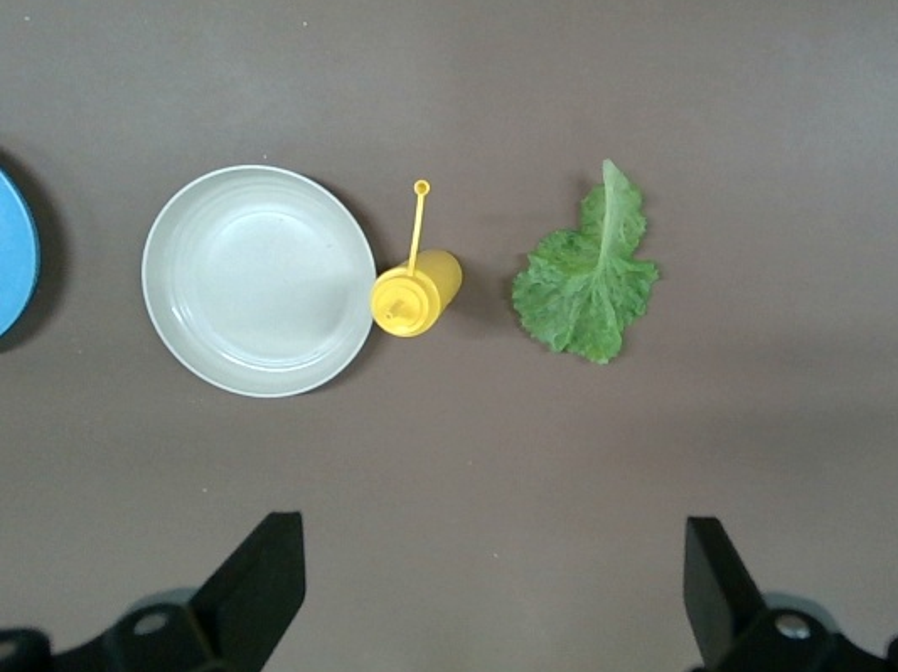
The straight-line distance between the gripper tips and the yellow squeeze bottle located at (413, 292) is 27.6 centimeters.
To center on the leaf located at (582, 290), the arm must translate right.
